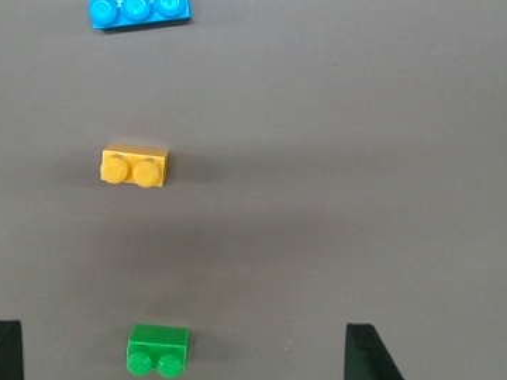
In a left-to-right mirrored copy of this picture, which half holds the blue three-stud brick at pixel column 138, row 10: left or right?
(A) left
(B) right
B
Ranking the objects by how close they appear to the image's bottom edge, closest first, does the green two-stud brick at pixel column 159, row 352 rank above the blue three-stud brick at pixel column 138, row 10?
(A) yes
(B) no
A
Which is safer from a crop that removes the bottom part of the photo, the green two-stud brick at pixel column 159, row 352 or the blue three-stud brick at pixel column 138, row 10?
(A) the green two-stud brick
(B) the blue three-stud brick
B
